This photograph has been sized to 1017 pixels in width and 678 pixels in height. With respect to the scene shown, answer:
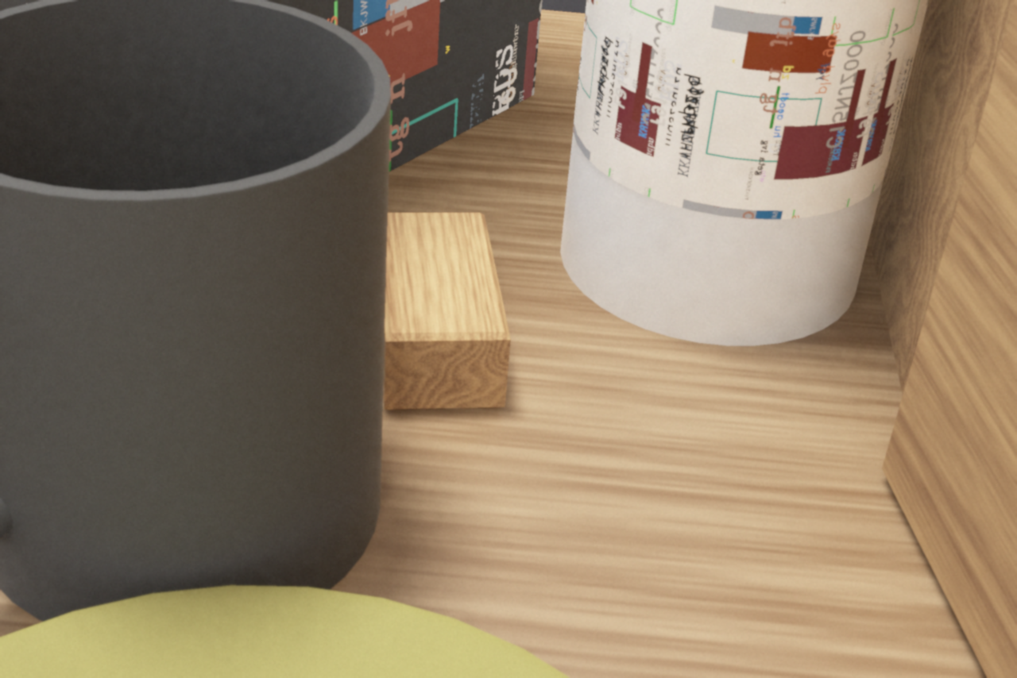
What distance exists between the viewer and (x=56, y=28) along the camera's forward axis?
297 mm

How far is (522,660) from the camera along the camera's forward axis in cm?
26.8

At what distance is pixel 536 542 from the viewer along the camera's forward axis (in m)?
0.324

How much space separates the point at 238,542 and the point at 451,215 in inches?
5.50

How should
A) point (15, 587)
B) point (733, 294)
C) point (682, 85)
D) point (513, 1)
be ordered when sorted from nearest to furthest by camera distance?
point (15, 587), point (682, 85), point (733, 294), point (513, 1)

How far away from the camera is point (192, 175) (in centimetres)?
32.7

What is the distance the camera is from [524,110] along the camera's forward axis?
1.652 feet

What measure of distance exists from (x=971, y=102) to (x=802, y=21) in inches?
1.80

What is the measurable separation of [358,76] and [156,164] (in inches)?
2.46

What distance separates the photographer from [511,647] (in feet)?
0.886

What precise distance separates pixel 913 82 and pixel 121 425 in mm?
255

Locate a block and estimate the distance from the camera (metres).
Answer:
[442,314], 0.354 metres

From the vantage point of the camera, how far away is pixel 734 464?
0.352 m

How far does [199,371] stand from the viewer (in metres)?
0.255

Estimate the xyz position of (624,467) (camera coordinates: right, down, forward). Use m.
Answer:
(0.028, 0.031, 0.348)

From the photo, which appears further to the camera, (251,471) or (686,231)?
(686,231)

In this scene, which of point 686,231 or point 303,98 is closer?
point 303,98

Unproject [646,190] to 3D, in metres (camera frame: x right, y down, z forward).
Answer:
(0.036, -0.039, 0.376)
